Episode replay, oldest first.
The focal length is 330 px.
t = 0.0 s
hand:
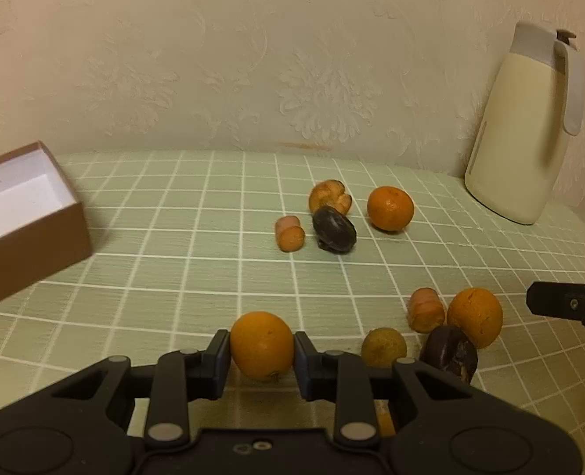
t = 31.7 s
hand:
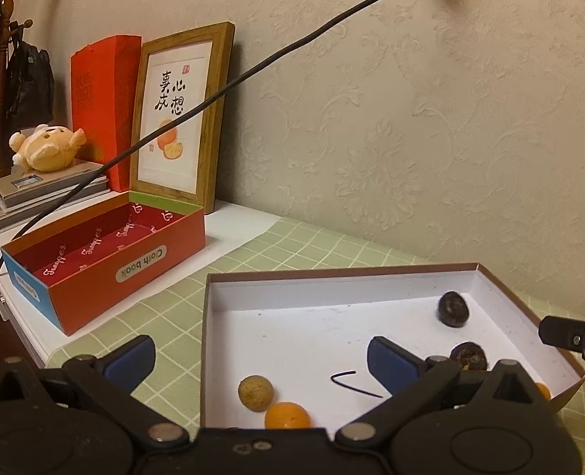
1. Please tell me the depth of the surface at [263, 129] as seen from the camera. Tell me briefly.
Roughly 56.0cm from the viewpoint.
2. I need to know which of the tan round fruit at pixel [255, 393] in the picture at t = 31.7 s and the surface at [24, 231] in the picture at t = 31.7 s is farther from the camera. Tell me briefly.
The surface at [24, 231] in the picture at t = 31.7 s is the more distant one.
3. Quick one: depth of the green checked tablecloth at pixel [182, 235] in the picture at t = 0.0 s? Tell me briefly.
Depth: 25.1cm.
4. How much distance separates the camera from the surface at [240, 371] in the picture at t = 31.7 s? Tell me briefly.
Maybe 25.7cm.
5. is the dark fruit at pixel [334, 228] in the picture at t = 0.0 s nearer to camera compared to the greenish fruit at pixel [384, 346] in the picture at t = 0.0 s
no
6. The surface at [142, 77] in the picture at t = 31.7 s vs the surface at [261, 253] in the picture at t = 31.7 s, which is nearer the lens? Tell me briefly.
It's the surface at [261, 253] in the picture at t = 31.7 s.
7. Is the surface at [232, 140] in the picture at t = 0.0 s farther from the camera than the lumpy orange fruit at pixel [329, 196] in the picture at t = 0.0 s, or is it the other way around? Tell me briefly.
That's the surface at [232, 140] in the picture at t = 0.0 s.
